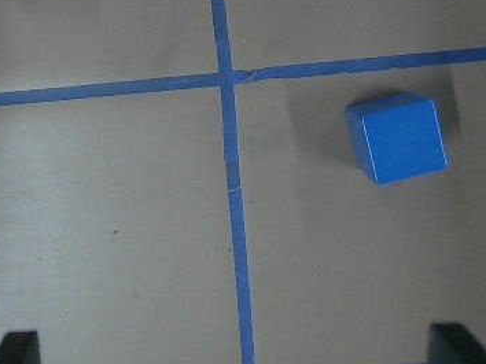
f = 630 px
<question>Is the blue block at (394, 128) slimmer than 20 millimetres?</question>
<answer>no</answer>
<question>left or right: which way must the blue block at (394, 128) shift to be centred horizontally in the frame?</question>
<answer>left</answer>
